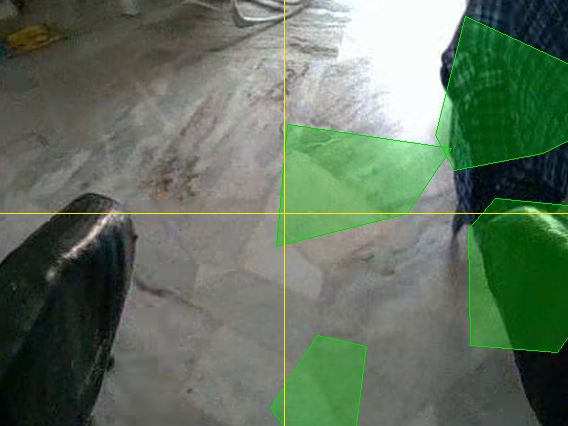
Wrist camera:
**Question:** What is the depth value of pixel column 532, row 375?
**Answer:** 88 millimetres.

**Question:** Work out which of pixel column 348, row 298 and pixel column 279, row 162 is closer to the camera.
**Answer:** Closer: pixel column 348, row 298

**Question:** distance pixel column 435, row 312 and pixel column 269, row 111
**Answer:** Roughly 788 millimetres.

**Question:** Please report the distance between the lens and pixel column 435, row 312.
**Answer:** Pixel column 435, row 312 sits about 1010 millimetres away.

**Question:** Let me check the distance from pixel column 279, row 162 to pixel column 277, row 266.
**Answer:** Best guess: 355 millimetres.

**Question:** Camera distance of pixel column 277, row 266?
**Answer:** I'd say 1100 millimetres.

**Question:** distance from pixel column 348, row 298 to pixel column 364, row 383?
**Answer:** It's about 175 millimetres.

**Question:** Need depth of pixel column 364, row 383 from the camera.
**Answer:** About 906 millimetres.

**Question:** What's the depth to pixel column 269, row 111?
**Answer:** It's about 1555 millimetres away.

